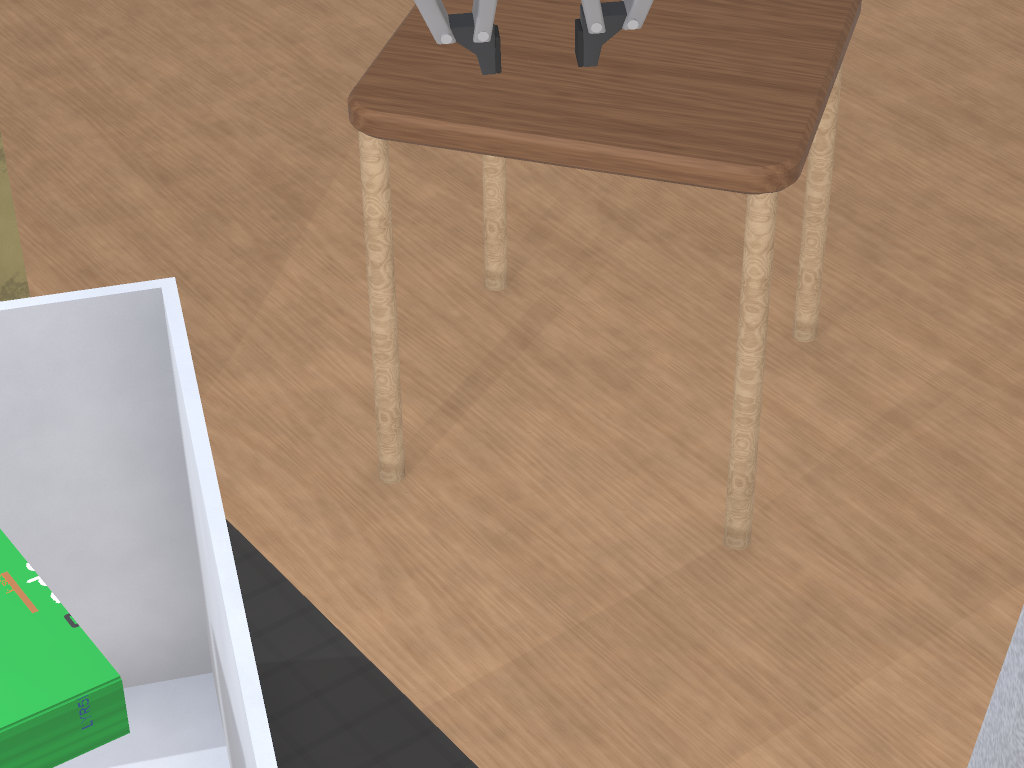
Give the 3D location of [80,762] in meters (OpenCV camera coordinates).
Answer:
(-0.191, 0.168, 0.936)

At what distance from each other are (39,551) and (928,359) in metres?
1.679

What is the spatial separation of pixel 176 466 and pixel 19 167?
1990mm

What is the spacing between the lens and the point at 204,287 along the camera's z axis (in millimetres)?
2572

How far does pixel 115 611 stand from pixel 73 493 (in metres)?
0.071

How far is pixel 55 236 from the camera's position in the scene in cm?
266.5

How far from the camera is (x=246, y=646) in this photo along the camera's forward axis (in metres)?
0.684

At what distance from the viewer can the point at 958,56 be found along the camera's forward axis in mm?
3020

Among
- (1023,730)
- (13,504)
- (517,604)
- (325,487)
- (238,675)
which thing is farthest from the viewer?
(325,487)

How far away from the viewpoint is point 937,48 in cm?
303.9

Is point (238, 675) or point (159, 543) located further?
point (159, 543)

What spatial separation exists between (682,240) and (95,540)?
179.0cm

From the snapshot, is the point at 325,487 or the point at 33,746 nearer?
the point at 33,746

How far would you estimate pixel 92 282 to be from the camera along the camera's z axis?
8.473 ft

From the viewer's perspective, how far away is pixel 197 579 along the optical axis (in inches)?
37.16

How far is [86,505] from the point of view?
0.904 meters

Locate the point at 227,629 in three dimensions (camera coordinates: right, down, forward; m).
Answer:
(-0.095, 0.082, 0.708)

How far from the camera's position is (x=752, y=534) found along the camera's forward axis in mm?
2201

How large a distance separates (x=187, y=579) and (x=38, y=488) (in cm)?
8.6

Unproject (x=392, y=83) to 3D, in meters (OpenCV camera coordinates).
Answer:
(-0.115, -0.290, 2.034)

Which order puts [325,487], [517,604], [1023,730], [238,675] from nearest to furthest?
[1023,730]
[238,675]
[517,604]
[325,487]

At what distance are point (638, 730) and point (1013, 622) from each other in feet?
1.327

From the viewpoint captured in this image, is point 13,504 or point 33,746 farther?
point 13,504
